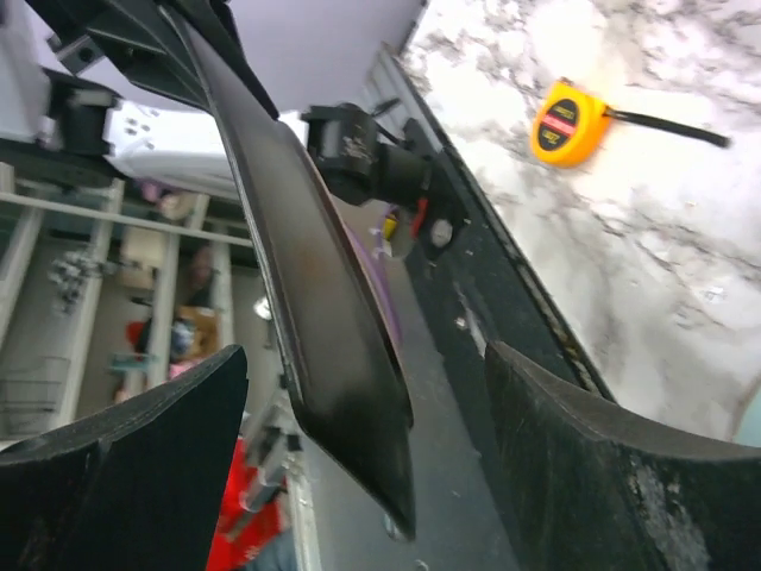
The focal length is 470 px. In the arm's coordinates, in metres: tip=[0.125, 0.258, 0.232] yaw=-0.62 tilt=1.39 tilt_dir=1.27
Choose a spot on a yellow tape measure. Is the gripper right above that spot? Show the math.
Yellow tape measure: pixel (572, 121)
Going straight down, the gripper lands at: (717, 387)
Error right in the image ≈ -0.043 m
Error up in the image ≈ 0.196 m
Image right, in the arm's axes = (cos(yaw), sin(yaw)) = (cos(-0.62), sin(-0.62)) = (0.814, -0.581)
Image up, in the arm's axes = (-sin(yaw), cos(yaw)) = (0.581, 0.814)
Move = error right × image right + error up × image up = -0.043 × (0.814, -0.581) + 0.196 × (0.581, 0.814) = (0.079, 0.185) m
Goal = tip + move = (0.125, 0.258) + (0.079, 0.185) = (0.204, 0.443) m
Distance to move = √(0.079² + 0.185²) = 0.201 m
Lined up (within 0.02 m)? 0.201 ≥ 0.02, so no
